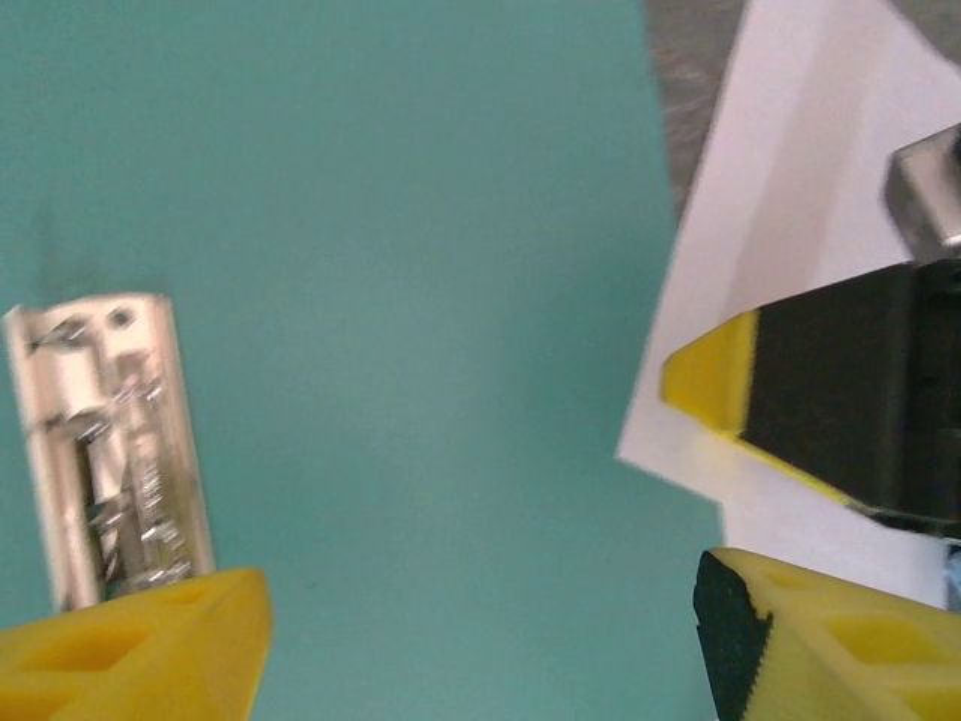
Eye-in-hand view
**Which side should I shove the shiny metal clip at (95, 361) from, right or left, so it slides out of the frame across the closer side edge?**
right

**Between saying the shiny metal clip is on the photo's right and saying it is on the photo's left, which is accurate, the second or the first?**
the second

